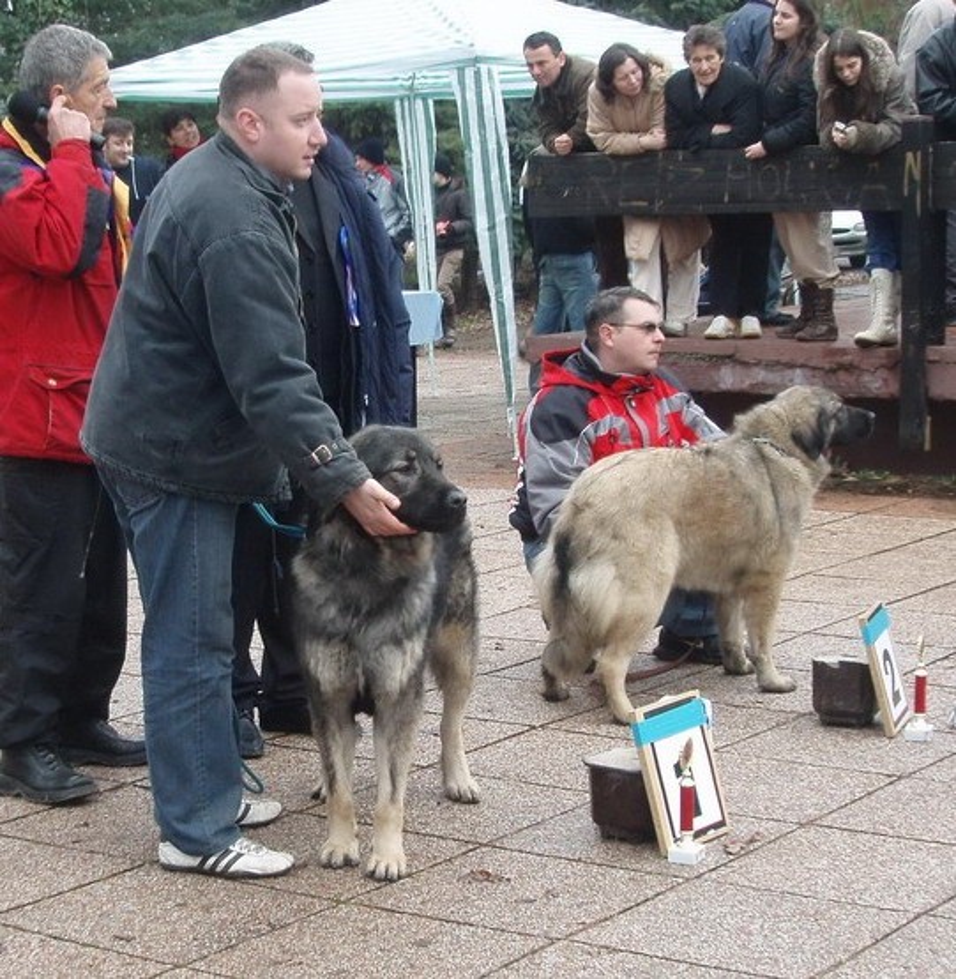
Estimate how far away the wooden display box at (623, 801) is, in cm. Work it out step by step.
Endpoints: (614, 748), (634, 843)
True size ≈ 27.5 cm
Size in pixels = √((634 - 614)² + (843 - 748)²) = 97 px
Focal length ≈ 3360 px
Distance from the camera = focal length × true size / size in pixels = 3360 × 27.5 / 97 = 952.6 cm
